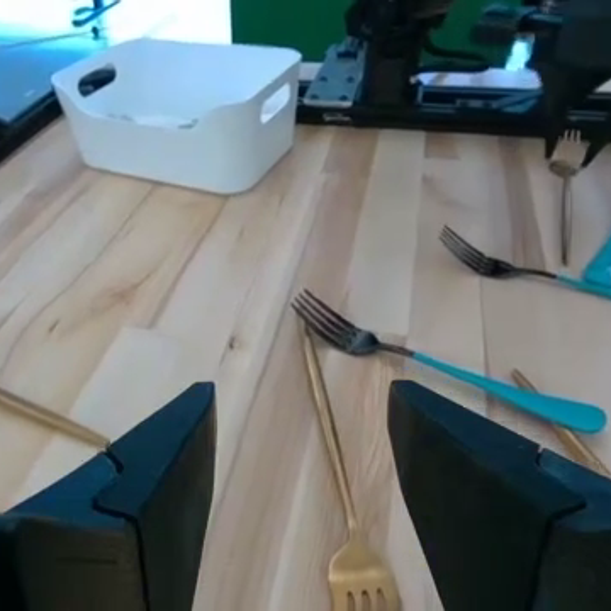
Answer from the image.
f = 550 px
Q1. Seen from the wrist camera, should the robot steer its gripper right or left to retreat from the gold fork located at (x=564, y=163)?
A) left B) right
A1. A

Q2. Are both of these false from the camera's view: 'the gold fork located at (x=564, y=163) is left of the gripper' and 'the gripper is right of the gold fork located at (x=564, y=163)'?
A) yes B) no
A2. A

